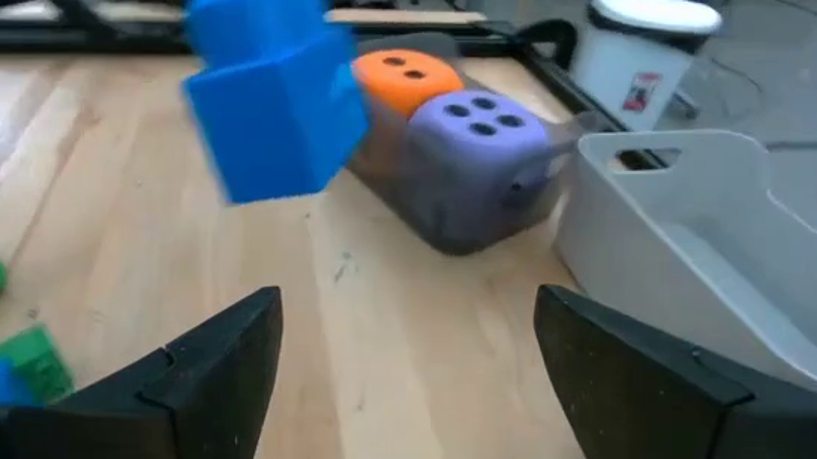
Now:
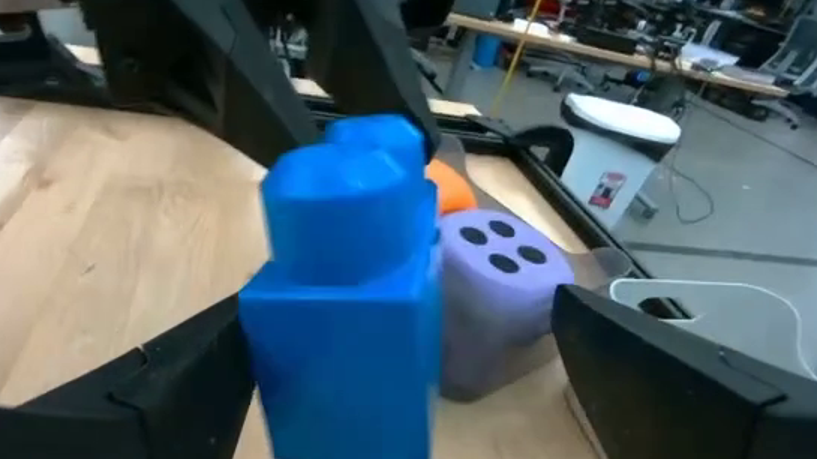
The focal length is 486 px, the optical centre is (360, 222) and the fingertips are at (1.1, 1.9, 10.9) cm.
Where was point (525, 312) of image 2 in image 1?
[502, 164]
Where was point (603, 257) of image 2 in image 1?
[582, 119]
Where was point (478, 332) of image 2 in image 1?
[463, 187]
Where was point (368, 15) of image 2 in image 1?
out of view
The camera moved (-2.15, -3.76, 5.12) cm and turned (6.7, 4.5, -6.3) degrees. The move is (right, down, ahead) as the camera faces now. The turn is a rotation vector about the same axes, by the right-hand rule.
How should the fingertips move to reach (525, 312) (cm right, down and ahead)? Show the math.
In image 1: (502, 164)
Lens distortion: small
With the camera's turn undone = (502, 164) rotated by (-6.7, -4.5, 6.3) degrees = (463, 235)
Disparity in y = 235 - 312 = -77 px
Pixels from centre = 235 - 222 = 13 px
Depth = (focal length × move down - pixels from centre × move ahead) / disparity = (486 × (-3.76) - 13 × 5.12) / (-77) = (-1827.36 - 66.56) / (-77) = -1893.92 / (-77) = 24.6 cm
Right of the camera = (x - centre x) × depth / focal length = (525 - 360) × 24.6 / 486 = 8.4 cm
Down from the camera = (y - centre y) × depth / focal length = (312 - 222) × 24.6 / 486 = 4.6 cm
Offset = (right, down, depth) - fingertips = (8.4, 4.6, 24.6) - (1.1, 1.9, 10.9) = (7.3, 2.7, 13.7) cm
Between the fingers? no
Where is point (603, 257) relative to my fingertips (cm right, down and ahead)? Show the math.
In image 1: (582, 119)
Lens distortion: small
With the camera's turn undone = (582, 119) rotated by (-6.7, -4.5, 6.3) degrees = (541, 201)
Disparity in x = 541 - 603 = -62 px
Pixels from centre = 541 - 360 = 181 px
Depth = (focal length × move right - pixels from centre × move ahead) / disparity = (486 × (-2.15) - 181 × 5.12) / (-62) = (-1044.9 - 926.72) / (-62) = -1971.62 / (-62) = 31.8 cm
Right of the camera = (x - centre x) × depth / focal length = (603 - 360) × 31.8 / 486 = 15.9 cm
Down from the camera = (y - centre y) × depth / focal length = (257 - 222) × 31.8 / 486 = 2.3 cm
Offset = (right, down, depth) - fingertips = (15.9, 2.3, 31.8) - (1.1, 1.9, 10.9) = (14.8, 0.4, 20.9) cm
Between the fingers? no
